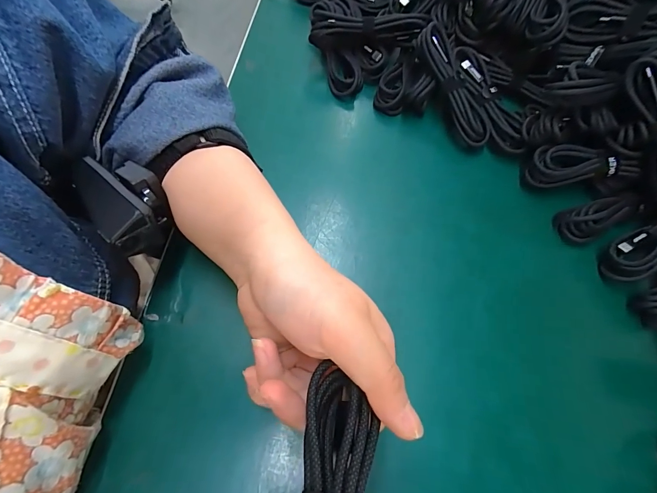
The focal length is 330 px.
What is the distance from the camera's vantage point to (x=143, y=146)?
20.6 cm

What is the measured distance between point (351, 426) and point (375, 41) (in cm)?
33.5

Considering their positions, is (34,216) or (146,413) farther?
(146,413)

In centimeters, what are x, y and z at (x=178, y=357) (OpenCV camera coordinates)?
(-10.8, 8.0, 23.5)

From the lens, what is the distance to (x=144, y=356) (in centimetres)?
22.9

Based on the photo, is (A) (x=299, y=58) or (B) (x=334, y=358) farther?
(A) (x=299, y=58)

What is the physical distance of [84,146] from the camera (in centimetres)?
20.6

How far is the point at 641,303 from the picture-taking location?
0.25 metres

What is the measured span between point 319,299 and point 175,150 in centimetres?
14.0

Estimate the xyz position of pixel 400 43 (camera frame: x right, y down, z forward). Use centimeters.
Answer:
(7.2, -20.4, 32.7)

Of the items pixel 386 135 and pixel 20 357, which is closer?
pixel 20 357

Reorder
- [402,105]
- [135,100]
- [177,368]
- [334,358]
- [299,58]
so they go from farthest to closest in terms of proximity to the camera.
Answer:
1. [299,58]
2. [402,105]
3. [177,368]
4. [135,100]
5. [334,358]

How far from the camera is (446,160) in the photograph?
30.4 cm

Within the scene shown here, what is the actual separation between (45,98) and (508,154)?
0.34 meters

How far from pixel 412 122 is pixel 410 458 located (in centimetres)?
28.4

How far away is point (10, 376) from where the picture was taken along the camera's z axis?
14.9 cm

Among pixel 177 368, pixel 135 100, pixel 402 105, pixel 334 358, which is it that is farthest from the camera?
pixel 402 105

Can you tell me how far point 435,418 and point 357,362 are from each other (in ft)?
0.43

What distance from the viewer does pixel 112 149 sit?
8.25 inches

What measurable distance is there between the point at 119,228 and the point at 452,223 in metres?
0.24

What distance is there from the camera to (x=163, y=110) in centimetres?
20.8

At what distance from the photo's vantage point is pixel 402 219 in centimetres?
28.7

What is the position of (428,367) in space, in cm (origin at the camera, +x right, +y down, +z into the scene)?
(7.3, 8.9, 23.8)
